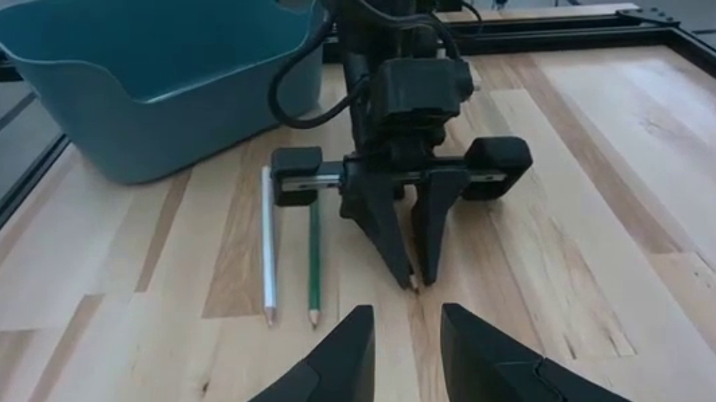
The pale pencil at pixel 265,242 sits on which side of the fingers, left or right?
left
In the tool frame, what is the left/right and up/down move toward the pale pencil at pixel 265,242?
8.7 cm to the left and 5.9 cm down
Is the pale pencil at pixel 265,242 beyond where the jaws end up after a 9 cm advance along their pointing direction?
yes
